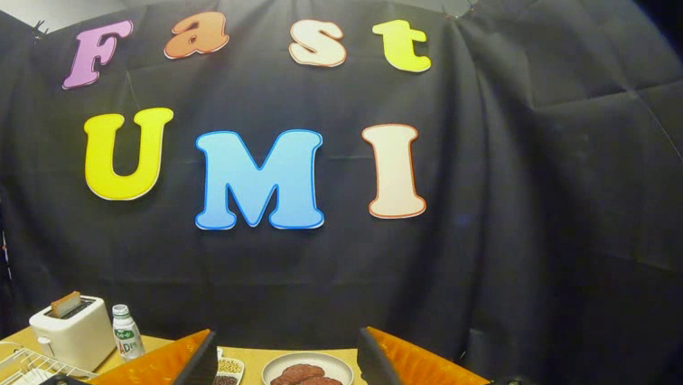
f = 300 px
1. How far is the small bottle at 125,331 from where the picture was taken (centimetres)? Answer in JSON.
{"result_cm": 41.7}
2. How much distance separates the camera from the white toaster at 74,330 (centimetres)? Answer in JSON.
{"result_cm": 33.8}
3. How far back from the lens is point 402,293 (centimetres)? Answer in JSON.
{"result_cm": 80.9}
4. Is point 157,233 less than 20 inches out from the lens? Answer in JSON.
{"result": false}
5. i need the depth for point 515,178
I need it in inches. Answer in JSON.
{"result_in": 30.0}
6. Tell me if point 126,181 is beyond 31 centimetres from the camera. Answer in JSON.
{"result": true}
